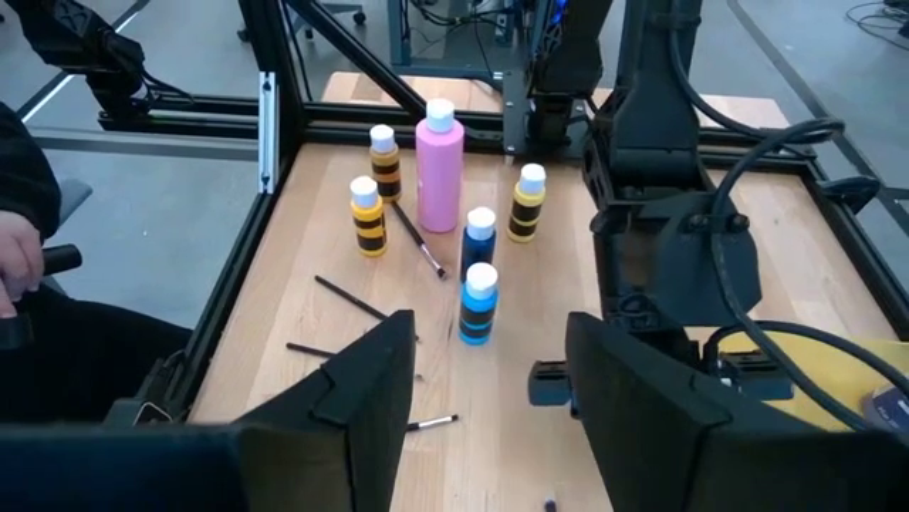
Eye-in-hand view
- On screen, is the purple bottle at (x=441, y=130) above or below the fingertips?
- above
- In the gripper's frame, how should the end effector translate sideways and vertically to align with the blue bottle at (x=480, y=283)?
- 0.5 inches right, 4.4 inches down
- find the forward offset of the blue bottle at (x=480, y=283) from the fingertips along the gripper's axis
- 10.7 inches
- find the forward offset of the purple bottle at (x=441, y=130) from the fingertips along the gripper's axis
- 14.9 inches
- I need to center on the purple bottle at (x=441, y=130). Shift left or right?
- left
